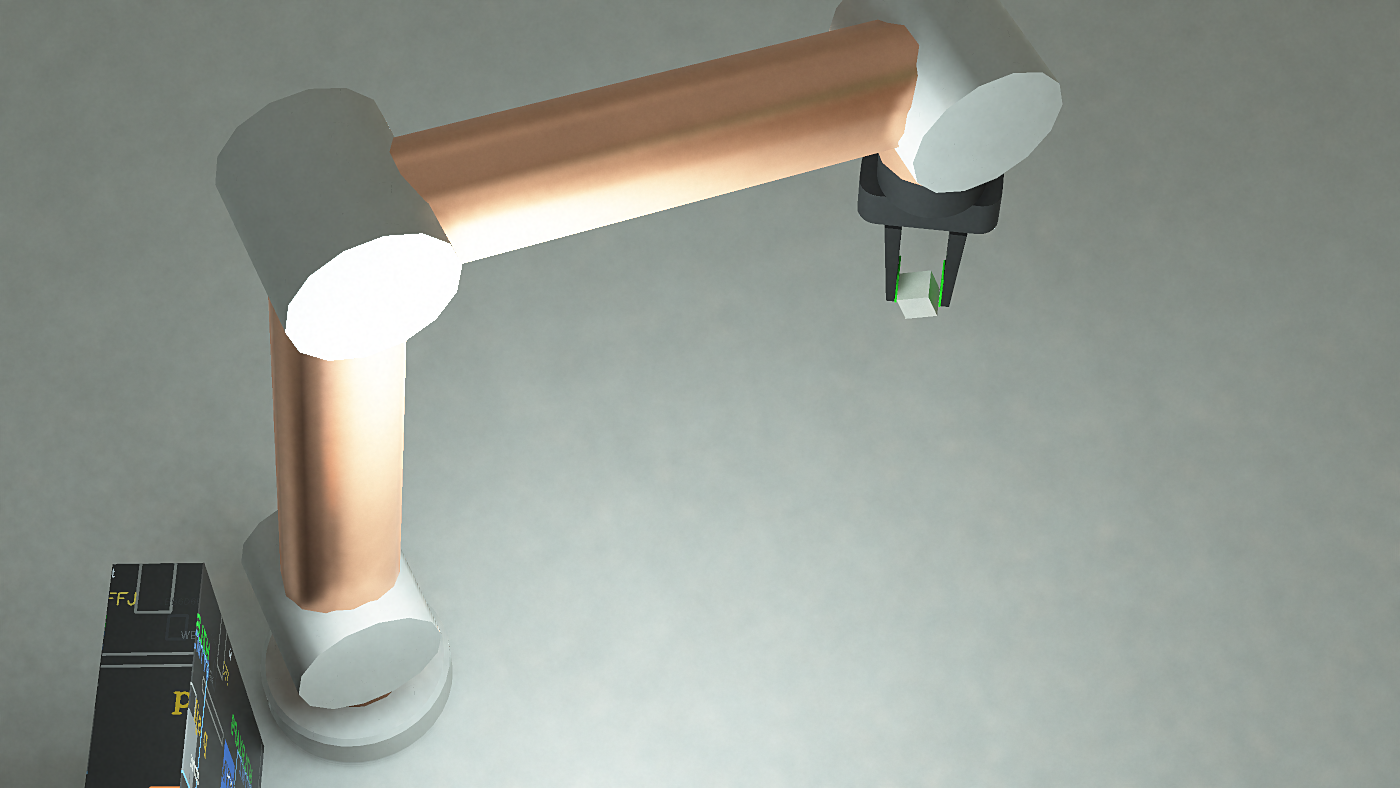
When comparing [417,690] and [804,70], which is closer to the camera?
[804,70]

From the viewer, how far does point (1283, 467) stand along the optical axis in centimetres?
197.6

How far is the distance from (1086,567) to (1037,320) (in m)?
0.230

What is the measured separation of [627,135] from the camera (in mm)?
1458

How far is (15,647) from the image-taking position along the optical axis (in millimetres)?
1882

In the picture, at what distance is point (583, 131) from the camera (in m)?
1.450

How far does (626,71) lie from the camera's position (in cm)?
219.1

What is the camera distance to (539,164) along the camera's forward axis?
1.436 metres

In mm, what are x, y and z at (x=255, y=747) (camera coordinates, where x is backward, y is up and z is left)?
(-1800, -253, 318)

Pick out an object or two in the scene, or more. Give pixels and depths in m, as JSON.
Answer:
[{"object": "cube", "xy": [918, 294], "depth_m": 1.779}]

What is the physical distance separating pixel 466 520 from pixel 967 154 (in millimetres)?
571

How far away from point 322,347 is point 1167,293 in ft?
2.896

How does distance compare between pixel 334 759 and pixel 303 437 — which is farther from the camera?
pixel 334 759

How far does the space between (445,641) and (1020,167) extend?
25.91 inches

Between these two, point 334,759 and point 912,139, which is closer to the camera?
point 912,139

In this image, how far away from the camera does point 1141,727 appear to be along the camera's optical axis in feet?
6.080

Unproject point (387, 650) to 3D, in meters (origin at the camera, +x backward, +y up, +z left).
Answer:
(-1.732, -0.177, 0.215)

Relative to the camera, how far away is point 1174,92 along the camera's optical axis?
2.182 m
